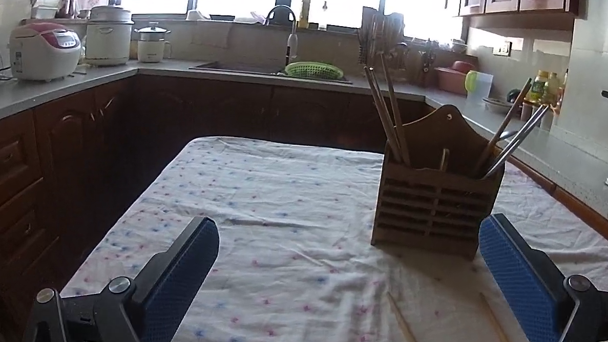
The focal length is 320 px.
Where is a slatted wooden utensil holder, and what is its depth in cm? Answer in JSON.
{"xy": [431, 209], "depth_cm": 39.6}
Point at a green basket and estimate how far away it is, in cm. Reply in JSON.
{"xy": [300, 70], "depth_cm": 165.2}
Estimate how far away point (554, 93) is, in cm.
125.2
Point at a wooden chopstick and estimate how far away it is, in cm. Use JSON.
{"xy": [409, 336], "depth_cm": 26.1}
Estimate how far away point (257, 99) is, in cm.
149.9
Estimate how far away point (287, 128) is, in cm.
156.2
